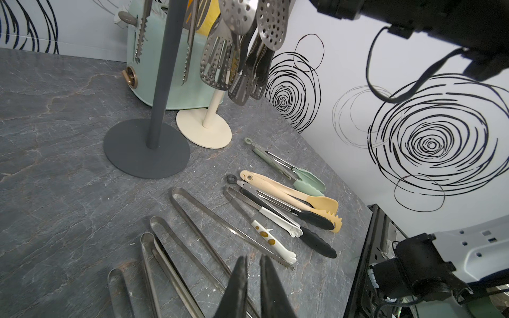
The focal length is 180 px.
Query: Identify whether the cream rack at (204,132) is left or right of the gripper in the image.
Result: Horizontally, the cream rack at (204,132) is offset from the gripper to the left.
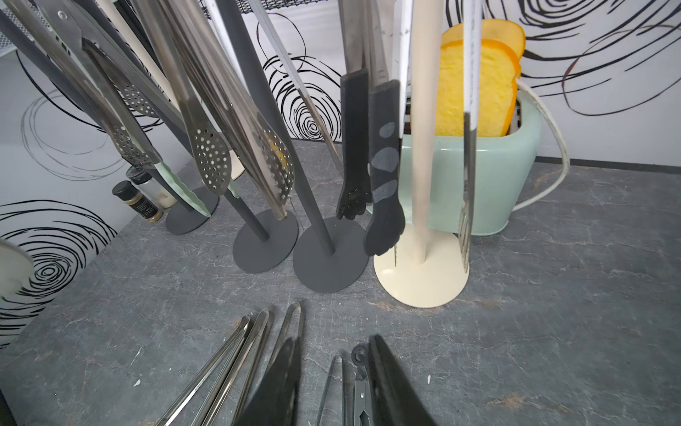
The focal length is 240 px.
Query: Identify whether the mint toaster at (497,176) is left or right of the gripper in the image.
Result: Horizontally, the mint toaster at (497,176) is offset from the gripper to the right.
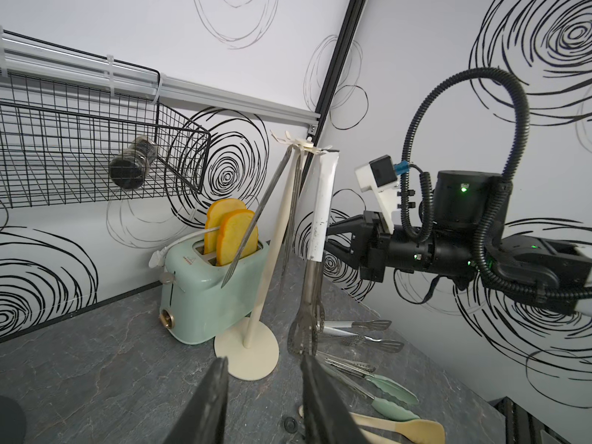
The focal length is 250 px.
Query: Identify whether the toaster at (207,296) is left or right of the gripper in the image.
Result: Horizontally, the toaster at (207,296) is offset from the gripper to the left.
